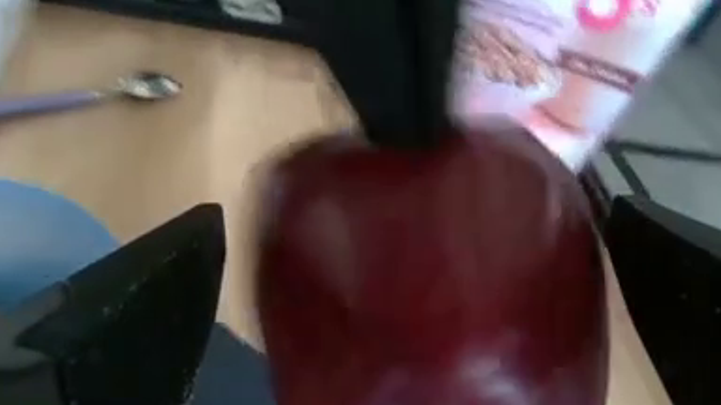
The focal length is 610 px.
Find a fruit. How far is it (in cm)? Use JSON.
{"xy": [434, 287], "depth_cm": 8.8}
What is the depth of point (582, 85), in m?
0.48
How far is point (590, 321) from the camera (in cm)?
9.6
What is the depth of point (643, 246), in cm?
9.4
